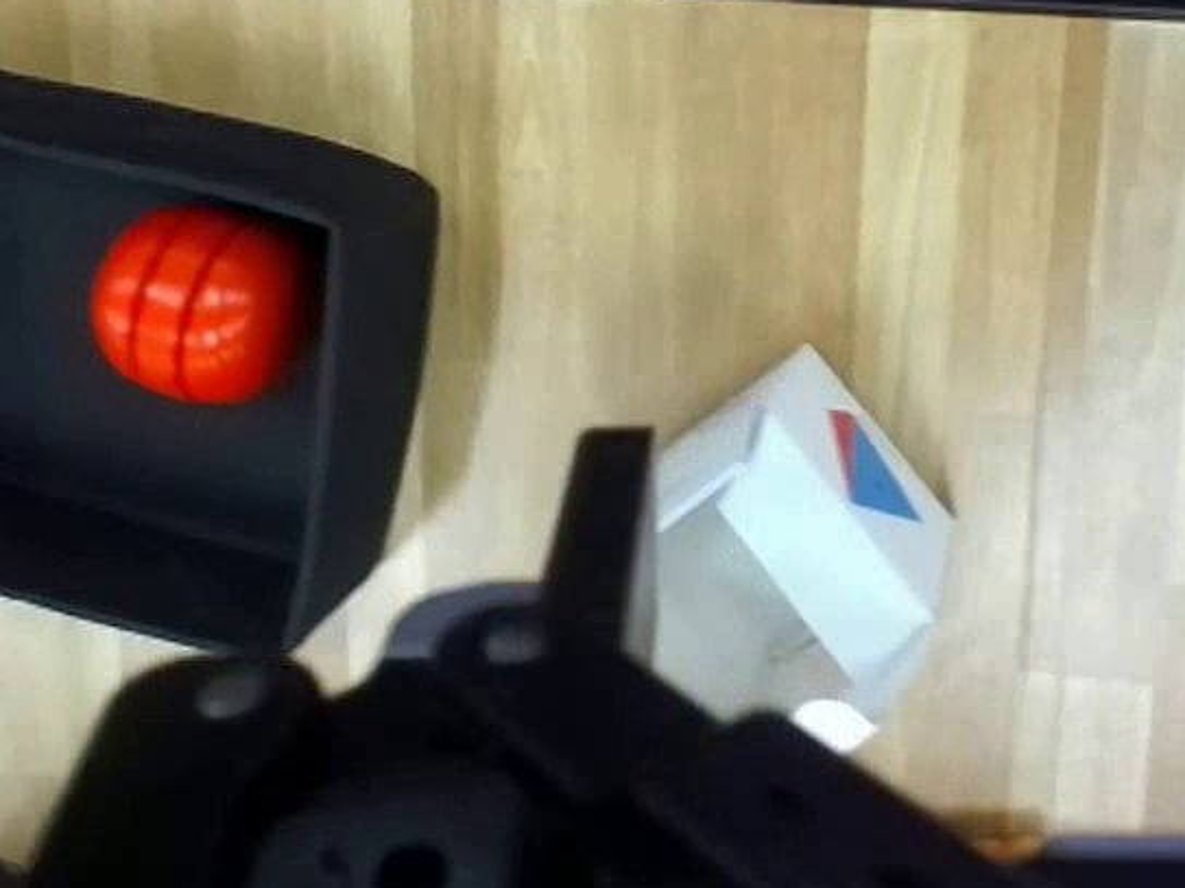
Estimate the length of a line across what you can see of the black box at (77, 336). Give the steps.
Real span ≈ 14.5 cm
Endpoints: (21, 595), (129, 99)
Span in the image = sqrt((129 - 21)^2 + (595 - 99)^2) = 508 px
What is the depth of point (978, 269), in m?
0.46
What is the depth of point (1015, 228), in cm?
45.4
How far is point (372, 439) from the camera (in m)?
0.47
